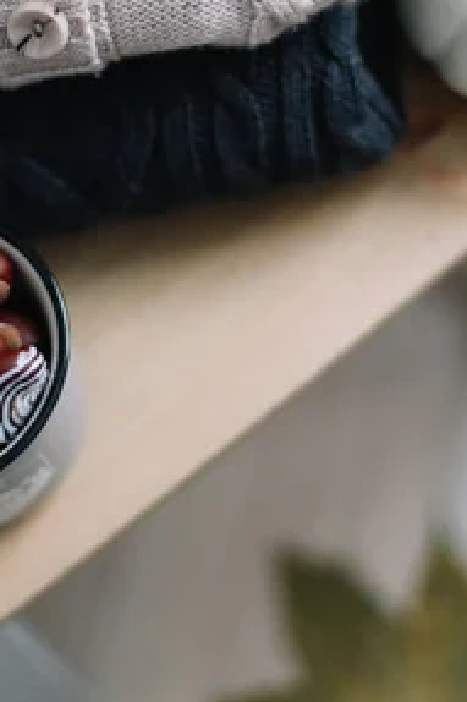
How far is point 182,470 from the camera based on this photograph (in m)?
0.57

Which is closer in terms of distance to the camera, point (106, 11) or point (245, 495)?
point (106, 11)

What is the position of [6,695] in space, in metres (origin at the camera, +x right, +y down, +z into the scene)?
(-0.12, 0.19, 0.75)

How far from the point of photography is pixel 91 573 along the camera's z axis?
0.94 meters

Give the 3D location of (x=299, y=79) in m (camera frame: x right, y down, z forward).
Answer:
(0.03, -0.11, 0.54)

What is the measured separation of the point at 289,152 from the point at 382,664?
0.46 m

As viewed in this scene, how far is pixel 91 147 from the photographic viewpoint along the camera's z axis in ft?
1.77

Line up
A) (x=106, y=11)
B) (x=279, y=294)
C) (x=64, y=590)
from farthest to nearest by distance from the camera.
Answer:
(x=64, y=590) → (x=279, y=294) → (x=106, y=11)

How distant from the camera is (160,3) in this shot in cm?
49

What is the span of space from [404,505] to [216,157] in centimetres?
45

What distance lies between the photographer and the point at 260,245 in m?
0.59

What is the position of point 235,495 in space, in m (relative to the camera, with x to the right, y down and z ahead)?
(0.00, 0.10, 0.95)

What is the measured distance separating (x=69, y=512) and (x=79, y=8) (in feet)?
0.68

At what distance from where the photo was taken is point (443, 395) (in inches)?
38.2

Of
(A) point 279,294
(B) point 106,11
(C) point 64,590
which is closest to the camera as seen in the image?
(B) point 106,11

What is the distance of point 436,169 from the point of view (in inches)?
23.7

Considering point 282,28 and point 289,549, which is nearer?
point 282,28

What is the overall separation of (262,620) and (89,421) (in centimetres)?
39

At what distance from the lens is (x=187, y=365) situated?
581 mm

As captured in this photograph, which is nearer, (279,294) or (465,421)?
(279,294)

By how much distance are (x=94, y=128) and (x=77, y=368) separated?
101mm

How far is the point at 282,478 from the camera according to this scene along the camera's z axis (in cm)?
95

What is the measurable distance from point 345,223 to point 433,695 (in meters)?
0.43
